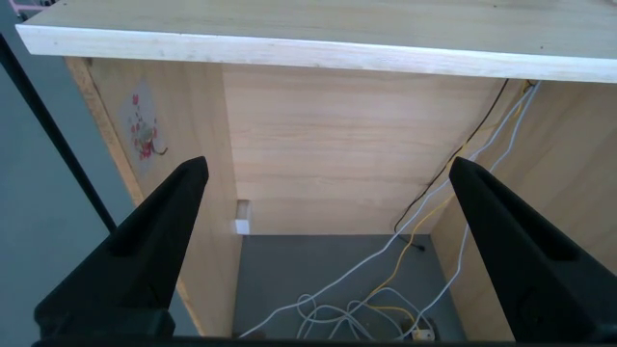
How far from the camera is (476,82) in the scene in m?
0.79

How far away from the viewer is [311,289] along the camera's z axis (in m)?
1.08

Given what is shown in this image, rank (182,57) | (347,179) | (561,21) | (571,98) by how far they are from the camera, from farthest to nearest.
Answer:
(347,179) → (571,98) → (561,21) → (182,57)

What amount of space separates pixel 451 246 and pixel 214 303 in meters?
0.82

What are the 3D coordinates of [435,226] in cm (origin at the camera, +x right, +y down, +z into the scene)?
(47.6, 15.9, 120.8)

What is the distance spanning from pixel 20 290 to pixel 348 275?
109.9cm

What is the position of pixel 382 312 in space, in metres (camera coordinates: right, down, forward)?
(0.242, 0.424, 1.063)

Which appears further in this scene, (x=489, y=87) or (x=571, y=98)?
(x=489, y=87)

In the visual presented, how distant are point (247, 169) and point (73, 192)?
763 millimetres

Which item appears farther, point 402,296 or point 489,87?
point 402,296

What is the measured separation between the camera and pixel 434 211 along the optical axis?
1.15 metres

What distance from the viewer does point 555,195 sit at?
0.73 m

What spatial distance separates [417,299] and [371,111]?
0.67 m

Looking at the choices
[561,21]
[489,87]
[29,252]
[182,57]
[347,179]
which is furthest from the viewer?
[29,252]

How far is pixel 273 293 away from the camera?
3.493 ft

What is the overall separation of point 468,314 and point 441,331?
0.10 meters

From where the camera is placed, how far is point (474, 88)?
2.613ft

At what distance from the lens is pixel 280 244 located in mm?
1174

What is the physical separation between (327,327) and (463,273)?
0.48m

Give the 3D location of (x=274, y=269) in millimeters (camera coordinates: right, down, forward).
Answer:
(-122, 296, 1115)

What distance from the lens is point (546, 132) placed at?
0.74 metres

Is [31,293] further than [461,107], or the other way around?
[31,293]

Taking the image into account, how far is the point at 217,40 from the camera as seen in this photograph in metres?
0.20
